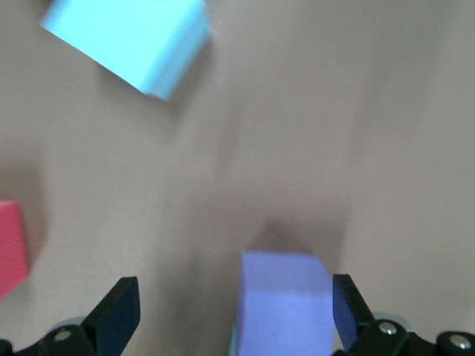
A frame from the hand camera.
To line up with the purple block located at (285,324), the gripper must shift right.
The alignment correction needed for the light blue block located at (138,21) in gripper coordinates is 52 mm left and 131 mm up.
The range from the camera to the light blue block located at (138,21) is 172 mm.
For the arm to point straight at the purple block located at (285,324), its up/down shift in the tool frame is 44 mm down.
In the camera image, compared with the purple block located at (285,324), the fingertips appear higher.
